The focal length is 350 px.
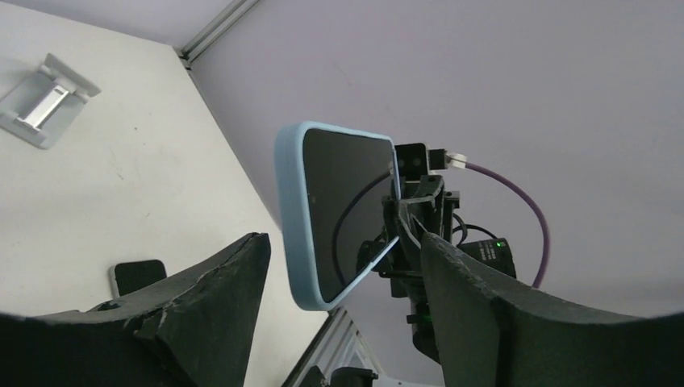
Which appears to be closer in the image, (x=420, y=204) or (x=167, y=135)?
(x=420, y=204)

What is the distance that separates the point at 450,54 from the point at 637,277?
0.539m

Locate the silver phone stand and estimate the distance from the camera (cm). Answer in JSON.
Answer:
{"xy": [44, 101], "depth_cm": 42.6}

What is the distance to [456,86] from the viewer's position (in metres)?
0.676

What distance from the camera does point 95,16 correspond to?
2.004 feet

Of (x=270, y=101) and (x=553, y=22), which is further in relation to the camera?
(x=270, y=101)

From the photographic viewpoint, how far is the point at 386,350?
0.834 meters

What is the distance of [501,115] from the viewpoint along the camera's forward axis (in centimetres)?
65.9

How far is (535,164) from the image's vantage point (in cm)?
65.6

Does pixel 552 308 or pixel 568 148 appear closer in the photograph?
pixel 552 308

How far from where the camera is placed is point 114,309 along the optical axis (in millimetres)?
70

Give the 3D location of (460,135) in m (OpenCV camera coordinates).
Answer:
(0.224, -0.120, 0.689)

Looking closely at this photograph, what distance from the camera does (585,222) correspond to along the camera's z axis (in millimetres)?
645

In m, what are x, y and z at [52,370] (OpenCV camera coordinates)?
(-0.039, 0.023, 0.045)

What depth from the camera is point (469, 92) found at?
2.201 feet

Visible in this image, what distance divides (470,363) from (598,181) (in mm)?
689

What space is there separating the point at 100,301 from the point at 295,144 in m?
0.408

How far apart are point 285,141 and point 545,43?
655 mm
